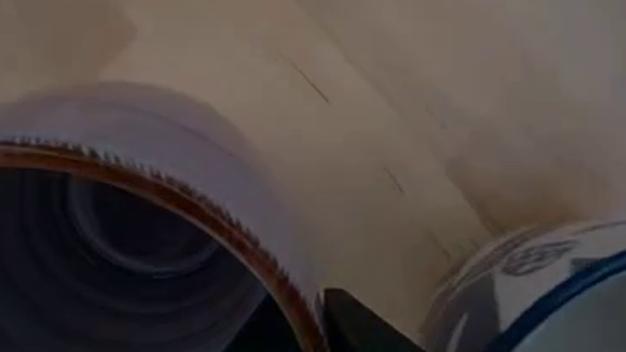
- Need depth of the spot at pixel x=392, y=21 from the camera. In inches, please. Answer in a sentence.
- From where the picture was taken, the spot at pixel x=392, y=21 is about 7.3 inches away.
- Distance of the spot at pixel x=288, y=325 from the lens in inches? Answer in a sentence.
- The camera sees the spot at pixel x=288, y=325 at a depth of 3.3 inches.
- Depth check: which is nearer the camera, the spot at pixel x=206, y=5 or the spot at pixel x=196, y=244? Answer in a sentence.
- In the comparison between the spot at pixel x=206, y=5 and the spot at pixel x=196, y=244, the closer to the camera is the spot at pixel x=196, y=244.
